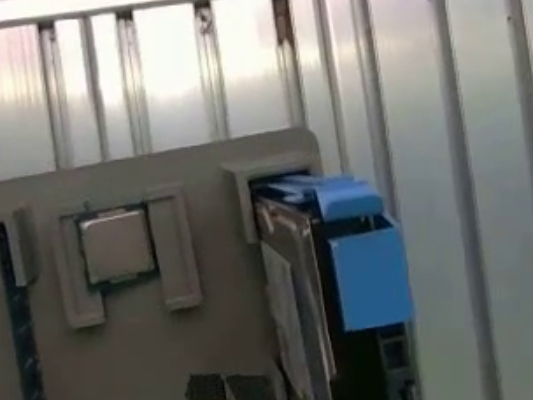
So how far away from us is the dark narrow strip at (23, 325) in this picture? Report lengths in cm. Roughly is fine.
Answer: about 33 cm
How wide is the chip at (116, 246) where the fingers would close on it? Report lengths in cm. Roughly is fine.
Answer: about 3 cm
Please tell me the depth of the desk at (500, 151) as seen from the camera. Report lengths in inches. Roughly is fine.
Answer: about 14 in
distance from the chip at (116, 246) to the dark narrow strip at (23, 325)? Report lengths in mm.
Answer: about 57 mm
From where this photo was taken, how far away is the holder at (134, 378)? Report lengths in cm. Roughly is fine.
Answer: about 34 cm
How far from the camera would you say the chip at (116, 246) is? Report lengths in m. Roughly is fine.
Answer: about 0.33 m
